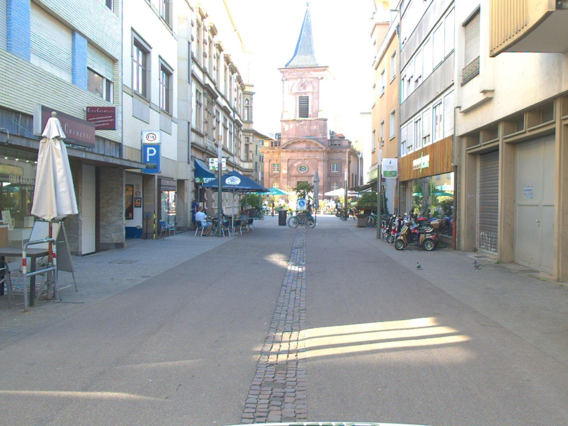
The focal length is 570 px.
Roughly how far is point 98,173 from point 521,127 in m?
13.1

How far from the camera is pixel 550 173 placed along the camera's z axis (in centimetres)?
1310

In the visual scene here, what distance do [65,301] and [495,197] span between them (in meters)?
12.9

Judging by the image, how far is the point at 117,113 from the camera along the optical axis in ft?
52.3

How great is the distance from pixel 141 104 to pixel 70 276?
37.3 ft

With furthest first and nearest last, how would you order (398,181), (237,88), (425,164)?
(237,88) → (398,181) → (425,164)

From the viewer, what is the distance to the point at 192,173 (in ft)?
103

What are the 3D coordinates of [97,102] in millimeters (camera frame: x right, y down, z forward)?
(-5431, -3078, 16904)

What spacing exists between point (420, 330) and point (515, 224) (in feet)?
30.7

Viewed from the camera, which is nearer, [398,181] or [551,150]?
[551,150]

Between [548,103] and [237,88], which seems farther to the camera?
[237,88]

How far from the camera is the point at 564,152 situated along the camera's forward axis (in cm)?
1166

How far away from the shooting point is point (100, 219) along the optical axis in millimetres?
19162

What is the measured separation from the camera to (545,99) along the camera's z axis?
40.1 ft

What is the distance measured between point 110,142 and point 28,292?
9204 millimetres

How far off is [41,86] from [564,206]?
11807mm

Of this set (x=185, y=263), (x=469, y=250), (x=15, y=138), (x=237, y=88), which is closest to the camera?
(x=15, y=138)

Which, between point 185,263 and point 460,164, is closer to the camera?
point 185,263

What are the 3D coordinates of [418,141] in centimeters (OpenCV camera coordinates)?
(629, -318, 2670)

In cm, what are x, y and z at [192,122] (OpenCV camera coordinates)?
(-501, -471, 3152)

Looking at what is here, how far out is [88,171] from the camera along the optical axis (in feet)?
60.4

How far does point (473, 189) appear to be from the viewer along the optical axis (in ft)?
61.4

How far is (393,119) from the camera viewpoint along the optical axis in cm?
3510
